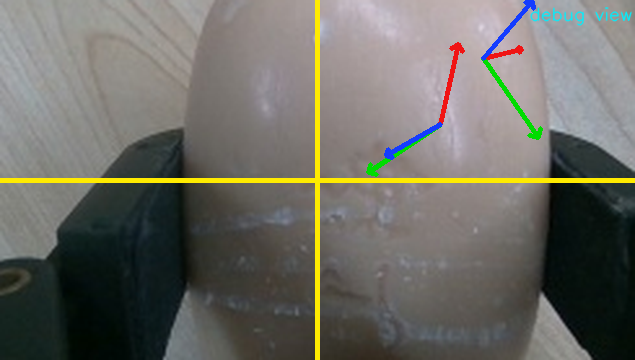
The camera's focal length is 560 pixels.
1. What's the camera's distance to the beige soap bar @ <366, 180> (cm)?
Around 7.6 cm.
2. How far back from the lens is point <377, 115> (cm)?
Around 7.4 cm.
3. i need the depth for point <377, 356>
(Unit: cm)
Around 8.1 cm.
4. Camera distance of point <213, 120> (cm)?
Around 8.1 cm.
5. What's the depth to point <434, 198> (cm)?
Around 7.6 cm.
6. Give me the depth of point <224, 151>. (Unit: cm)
Around 8.0 cm.
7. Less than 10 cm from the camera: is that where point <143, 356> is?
Yes.
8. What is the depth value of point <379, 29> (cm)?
Around 7.3 cm.
